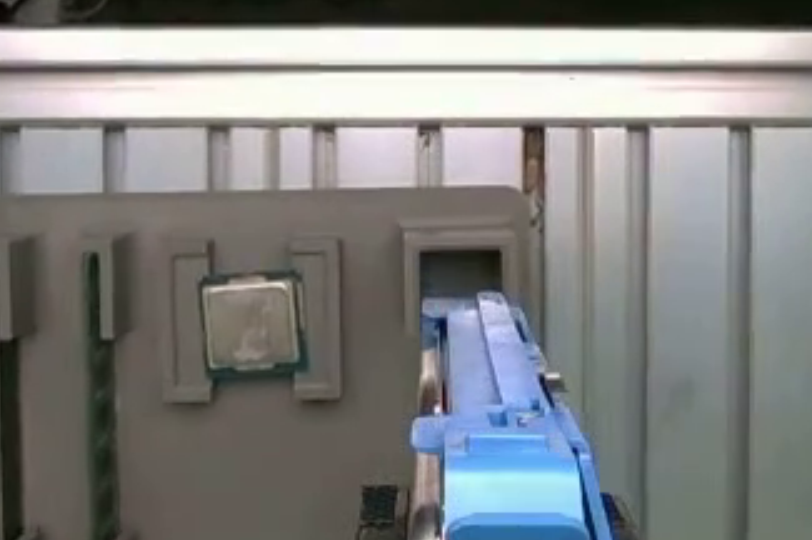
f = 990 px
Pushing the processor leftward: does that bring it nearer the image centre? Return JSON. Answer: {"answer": "no"}
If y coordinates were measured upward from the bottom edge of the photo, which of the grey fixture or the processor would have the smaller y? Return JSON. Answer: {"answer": "the grey fixture"}
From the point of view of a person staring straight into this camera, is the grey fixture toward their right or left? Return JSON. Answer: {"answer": "right"}
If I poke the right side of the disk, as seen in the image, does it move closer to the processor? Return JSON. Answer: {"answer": "yes"}
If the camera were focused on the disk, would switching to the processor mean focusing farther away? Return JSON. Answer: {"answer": "yes"}
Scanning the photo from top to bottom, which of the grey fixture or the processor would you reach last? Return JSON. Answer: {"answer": "the grey fixture"}
